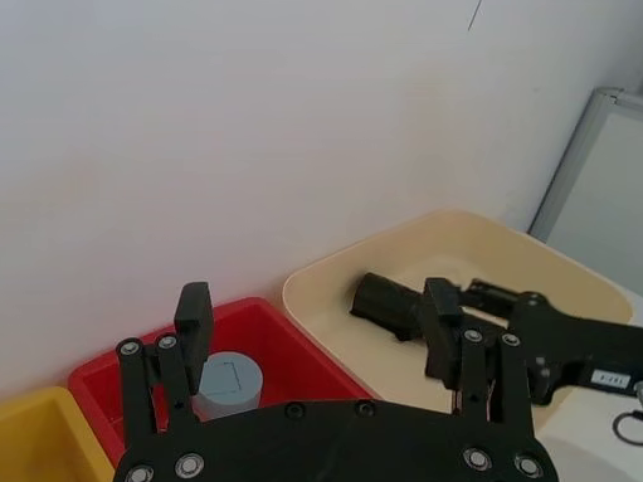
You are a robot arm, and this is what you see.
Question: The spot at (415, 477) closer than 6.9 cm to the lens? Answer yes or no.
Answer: no

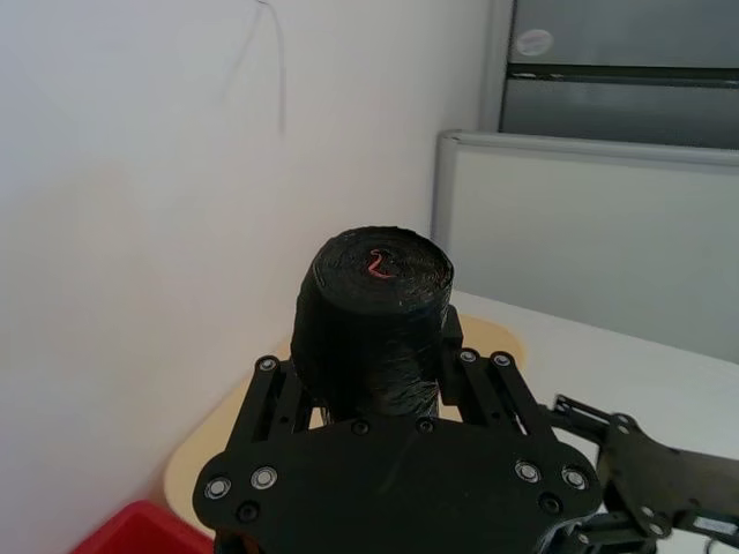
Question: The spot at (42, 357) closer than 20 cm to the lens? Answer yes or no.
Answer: no

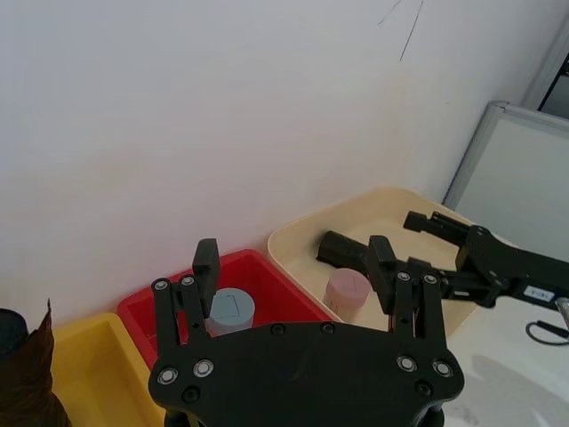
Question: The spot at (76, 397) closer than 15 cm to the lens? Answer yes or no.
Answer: no

